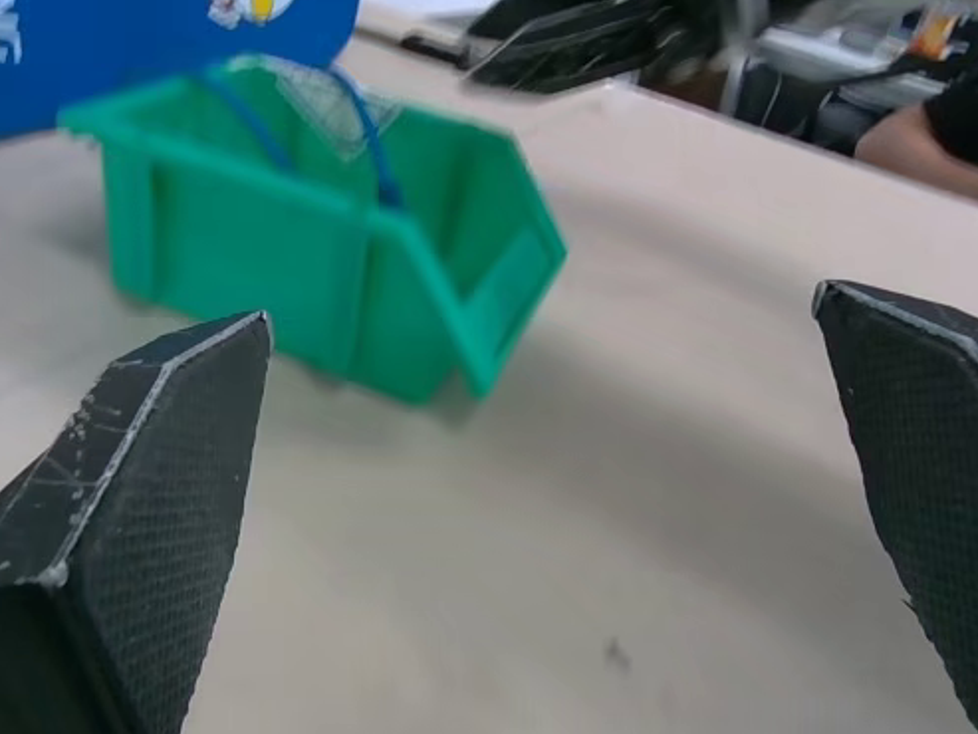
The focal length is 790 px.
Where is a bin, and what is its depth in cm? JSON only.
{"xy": [314, 256], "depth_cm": 25.8}
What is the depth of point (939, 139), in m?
1.030
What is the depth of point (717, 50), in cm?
29.8
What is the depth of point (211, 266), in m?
0.281
